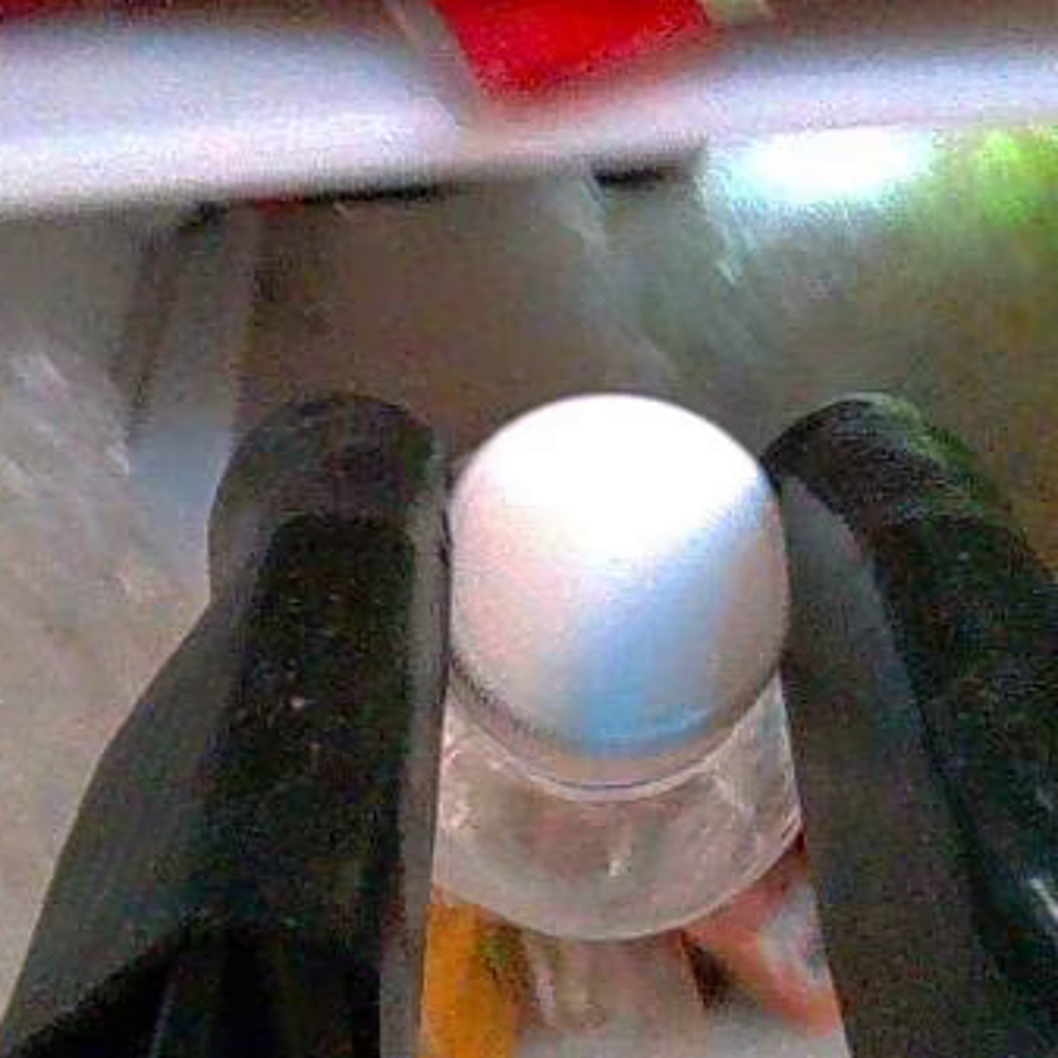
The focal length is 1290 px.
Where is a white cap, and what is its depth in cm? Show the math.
Position in the image: (613, 525)
Edges: (614, 396), (623, 782)
Apparent size = √((623 − 614)² + (782 − 396)²) = 386 px
True size ≈ 2.8 cm
Depth = focal length × true size / apparent size = 1290 × 2.8 / 386 = 9.4 cm
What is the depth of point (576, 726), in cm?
8.8
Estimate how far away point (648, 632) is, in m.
0.090
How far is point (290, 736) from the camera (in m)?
0.062
